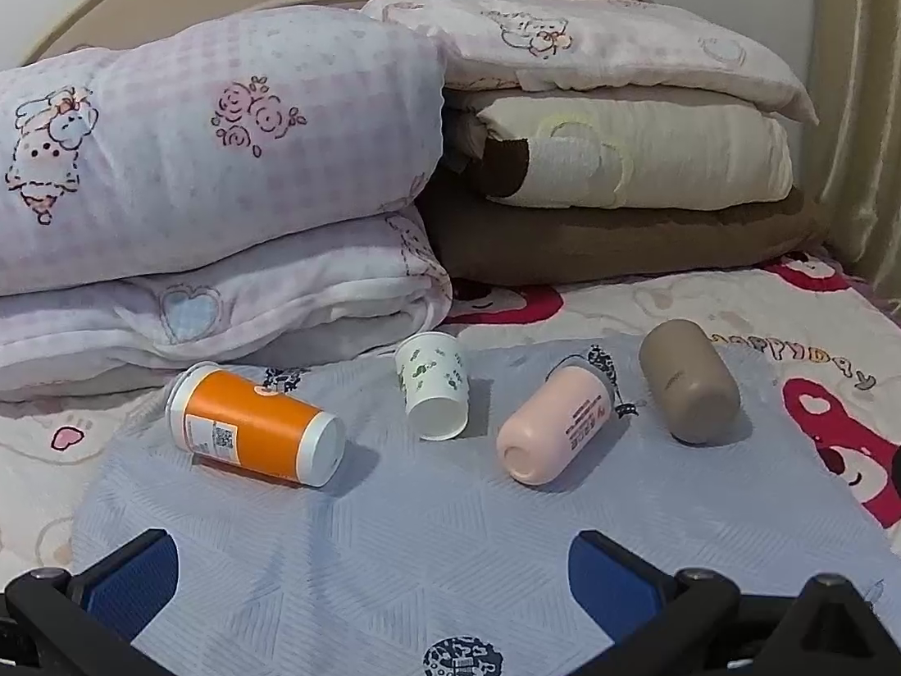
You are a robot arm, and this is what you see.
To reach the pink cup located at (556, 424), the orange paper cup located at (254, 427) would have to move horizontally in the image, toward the right.
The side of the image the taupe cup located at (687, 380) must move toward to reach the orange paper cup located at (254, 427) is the left.
